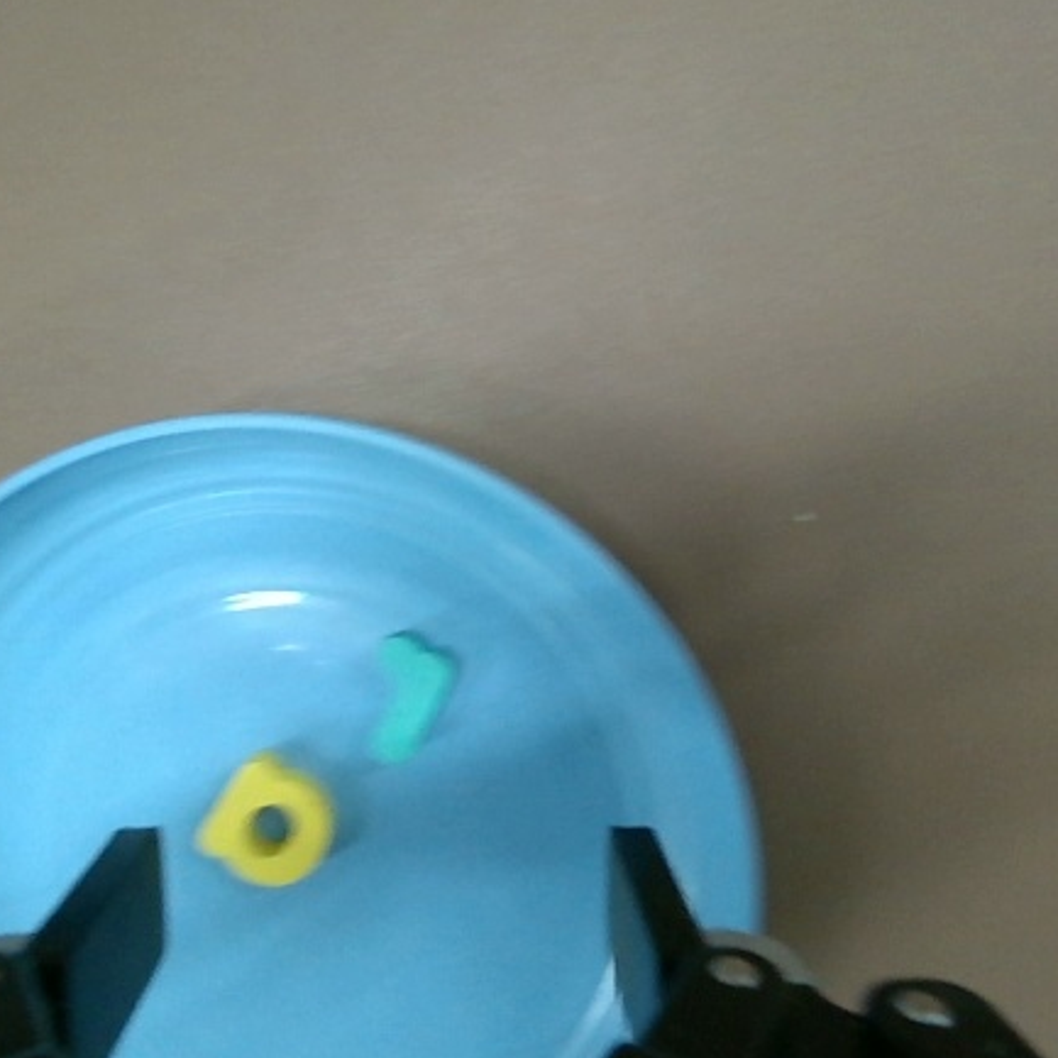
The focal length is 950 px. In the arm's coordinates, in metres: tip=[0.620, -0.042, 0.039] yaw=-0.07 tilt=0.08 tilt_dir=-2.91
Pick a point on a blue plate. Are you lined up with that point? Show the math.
Blue plate: pixel (25, 638)
Spot straight below the gripper: (411, 770)
Offset right in the picture ≈ -0.084 m
Offset up in the picture ≈ 0.029 m
Picture right, in the arm's axes = (cos(yaw), sin(yaw)) = (cos(-0.07), sin(-0.07)) = (0.998, -0.070)
Picture up, in the arm's axes = (-sin(yaw), cos(yaw)) = (0.070, 0.998)
Move = offset right · picture right + offset up · picture up = -0.084 · (0.998, -0.070) + 0.029 · (0.070, 0.998) = (-0.082, 0.035) m
New position = tip + move = (0.620, -0.042) + (-0.082, 0.035) = (0.538, -0.007) m
Length of the move = √((-0.082)² + 0.035²) = 0.089 m
Lined up (within 0.02 m)? 0.089 ≥ 0.02, so no
